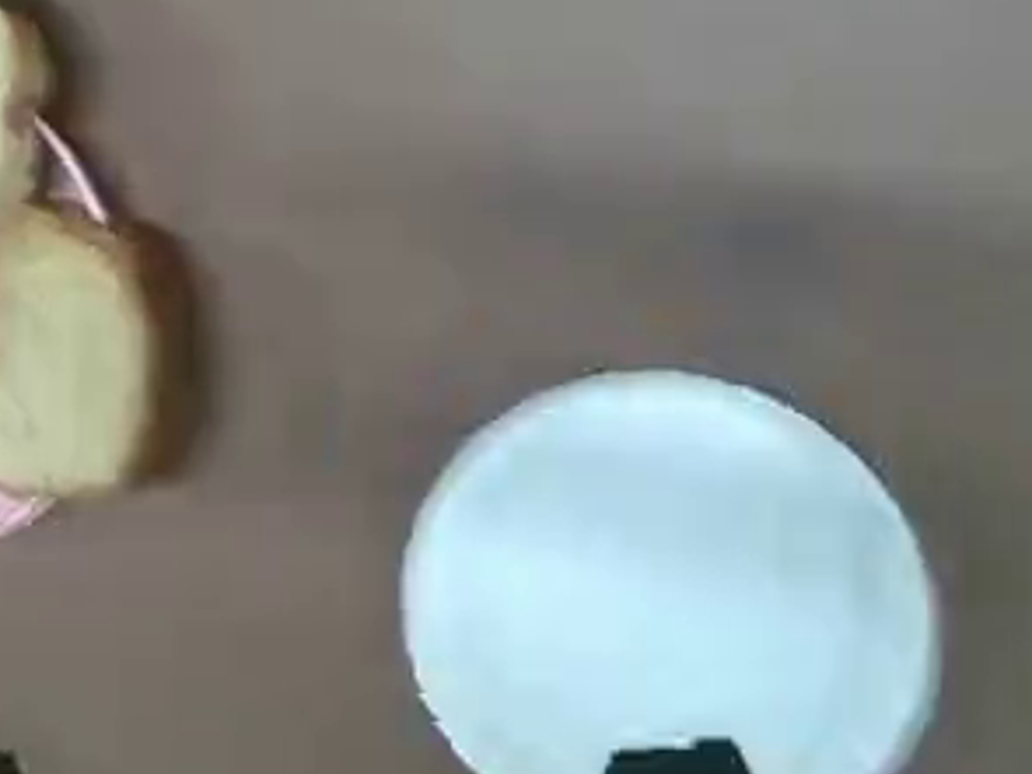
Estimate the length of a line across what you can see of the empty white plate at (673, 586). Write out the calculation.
Physical size ≈ 18.8 cm
Edge pixels: (404, 609), (939, 609)
Size in the image = 939 − 404 = 535 px
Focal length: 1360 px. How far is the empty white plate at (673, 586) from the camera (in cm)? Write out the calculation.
Depth = focal length × physical size ÷ size in the image = 1360 × 18.8 ÷ 535 = 47.8 cm
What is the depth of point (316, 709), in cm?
54.3
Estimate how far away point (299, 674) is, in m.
0.542
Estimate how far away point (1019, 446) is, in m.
0.457
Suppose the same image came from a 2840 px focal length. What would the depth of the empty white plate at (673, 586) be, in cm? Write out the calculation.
Depth = focal length × physical size ÷ size in the image = 2840 × 18.8 ÷ 535 = 99.8 cm
